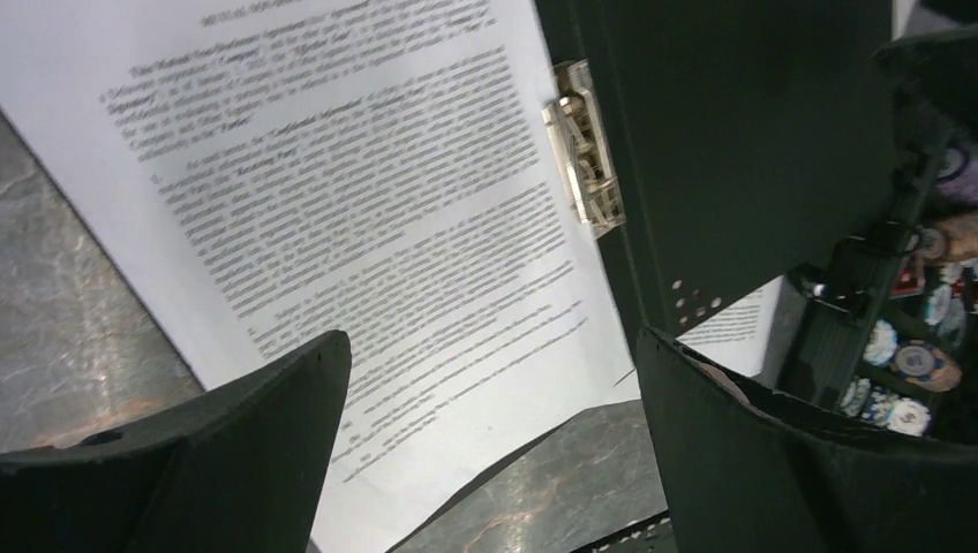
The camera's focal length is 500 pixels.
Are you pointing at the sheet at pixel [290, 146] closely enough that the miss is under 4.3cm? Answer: no
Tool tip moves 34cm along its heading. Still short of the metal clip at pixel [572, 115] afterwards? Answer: no
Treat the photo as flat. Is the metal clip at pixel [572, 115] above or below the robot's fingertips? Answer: In the photo, the metal clip at pixel [572, 115] is above the robot's fingertips.
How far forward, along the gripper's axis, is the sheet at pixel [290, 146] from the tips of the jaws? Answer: Around 9.0cm forward.
